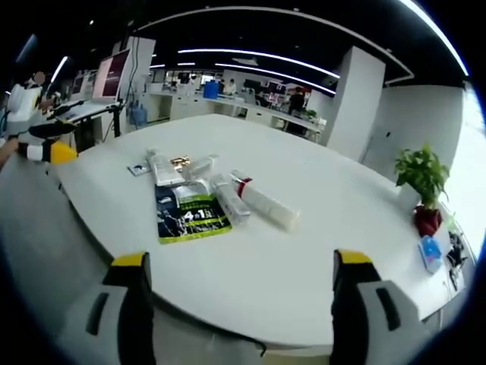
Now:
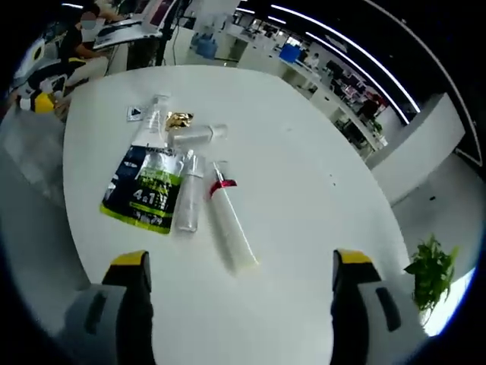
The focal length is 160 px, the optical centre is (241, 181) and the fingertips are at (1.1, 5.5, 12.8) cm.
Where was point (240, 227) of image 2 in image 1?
[273, 200]
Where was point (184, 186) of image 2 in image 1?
[221, 194]
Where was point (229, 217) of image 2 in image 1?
[263, 198]
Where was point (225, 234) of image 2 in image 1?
[267, 209]
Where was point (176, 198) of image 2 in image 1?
[219, 205]
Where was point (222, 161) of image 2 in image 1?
[234, 171]
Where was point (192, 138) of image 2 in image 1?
[202, 167]
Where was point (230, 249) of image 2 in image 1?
[275, 218]
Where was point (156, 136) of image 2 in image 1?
[173, 175]
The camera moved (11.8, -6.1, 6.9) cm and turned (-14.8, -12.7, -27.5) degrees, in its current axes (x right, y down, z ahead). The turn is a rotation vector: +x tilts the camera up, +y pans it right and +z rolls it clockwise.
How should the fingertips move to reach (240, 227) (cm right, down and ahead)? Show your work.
Match in image 1: (273, 200)
Lens distortion: small
With the camera's turn undone = (273, 200) rotated by (14.8, 12.7, 27.5) degrees = (307, 182)
Disparity in x = 307 − 240 = 67 px
Pixels from centre = 307 − 241 = 66 px
Depth = (focal length × move right − pixels from centre × move ahead) / disparity = (160 × 11.8 − 66 × 6.9) / 67 = (1888 − 455.4) / 67 = 1432.6 / 67 = 21.4 cm
Right of the camera ≈ -0.2 cm
Down from the camera ≈ 6.4 cm
From the fingertips = (right, down, depth) − fingertips = (-0.2, 6.4, 21.4) − (1.1, 5.5, 12.8) = (-1.3, 0.9, 8.6) cm
Between the fingers? no
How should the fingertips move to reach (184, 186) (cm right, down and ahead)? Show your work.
Match in image 1: (221, 194)
Lens distortion: small
With the camera's turn undone = (221, 194) rotated by (14.8, 12.7, 27.5) degrees = (262, 151)
Disparity in x = 262 − 184 = 78 px
Pixels from centre = 262 − 241 = 21 px
Depth = (focal length × move right − pixels from centre × move ahead) / disparity = (160 × 11.8 − 21 × 6.9) / 78 = (1888 − 144.9) / 78 = 1743.1 / 78 = 22.3 cm
Right of the camera ≈ -8.4 cm
Down from the camera ≈ 0.8 cm
From the fingertips = (right, down, depth) − fingertips = (-8.4, 0.8, 22.3) − (1.1, 5.5, 12.8) = (-9.5, -4.7, 9.5) cm
Between the fingers? no
